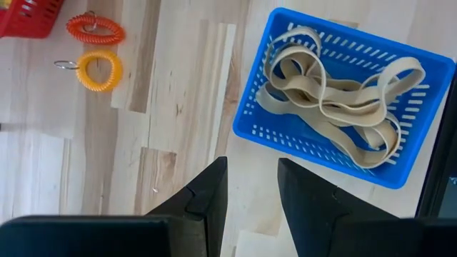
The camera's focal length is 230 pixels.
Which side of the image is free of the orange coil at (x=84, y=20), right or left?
right

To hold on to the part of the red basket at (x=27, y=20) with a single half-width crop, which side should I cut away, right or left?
right

